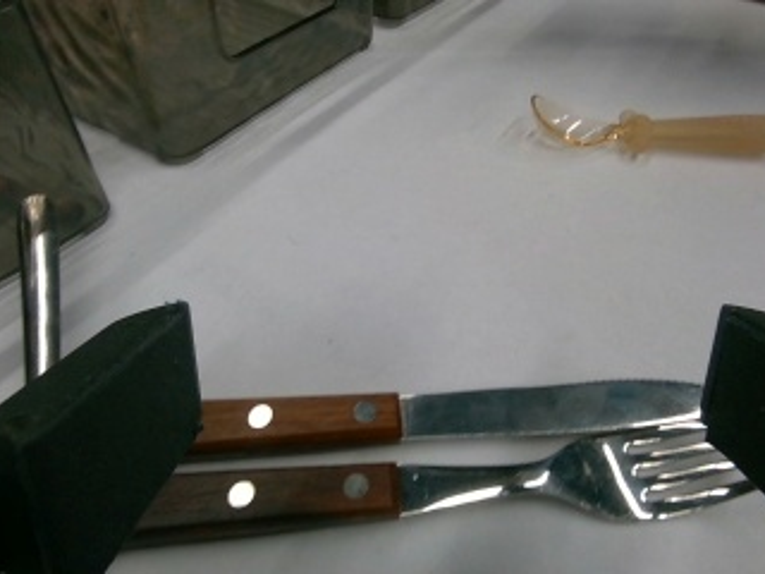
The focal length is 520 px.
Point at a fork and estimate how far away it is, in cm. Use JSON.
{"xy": [649, 474], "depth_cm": 13.8}
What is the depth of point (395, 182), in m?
0.22
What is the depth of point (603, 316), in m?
0.18
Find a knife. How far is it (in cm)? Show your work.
Position in the image: (283, 424)
Edges: (444, 393), (446, 436)
Span in the image = sqrt((446 - 444)^2 + (436 - 393)^2) = 43 px
Real span: about 1.2 cm
Distance from the camera = focal length * real span / span in the image = 520 * 1.2 / 43 = 14.5 cm
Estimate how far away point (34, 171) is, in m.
0.16
